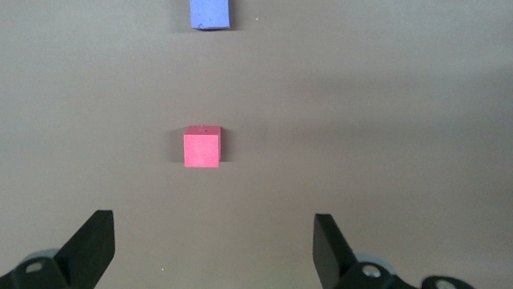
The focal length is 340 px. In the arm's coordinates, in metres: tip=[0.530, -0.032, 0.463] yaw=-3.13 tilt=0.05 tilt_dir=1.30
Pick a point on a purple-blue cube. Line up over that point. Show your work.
Purple-blue cube: at (208, 3)
Where the gripper would land: (233, 103)
Error right in the image ≈ -0.035 m
Error up in the image ≈ 0.170 m
Image right, in the arm's axes = (cos(yaw), sin(yaw)) = (cos(-3.13), sin(-3.13)) = (-1.000, -0.012)
Image up, in the arm's axes = (-sin(yaw), cos(yaw)) = (0.012, -1.000)
Move = error right × image right + error up × image up = -0.035 × (-1.000, -0.012) + 0.170 × (0.012, -1.000) = (0.037, -0.170) m
Goal = tip + move = (0.530, -0.032) + (0.037, -0.170) = (0.567, -0.202) m
Length of the move = √(0.037² + (-0.170)²) = 0.174 m
Lined up before moving (within 0.02 m)? 0.174 ≥ 0.02, so no
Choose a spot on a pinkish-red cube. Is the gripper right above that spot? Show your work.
Pinkish-red cube: at (202, 139)
Where the gripper would land: (233, 103)
Error right in the image ≈ -0.054 m
Error up in the image ≈ -0.053 m
Image right, in the arm's axes = (cos(yaw), sin(yaw)) = (cos(-3.13), sin(-3.13)) = (-1.000, -0.012)
Image up, in the arm's axes = (-sin(yaw), cos(yaw)) = (0.012, -1.000)
Move = error right × image right + error up × image up = -0.054 × (-1.000, -0.012) + (-0.053) × (0.012, -1.000) = (0.053, 0.054) m
Goal = tip + move = (0.530, -0.032) + (0.053, 0.054) = (0.583, 0.022) m
Length of the move = √(0.053² + 0.054²) = 0.076 m
Lined up (within 0.02 m)? 0.076 ≥ 0.02, so no
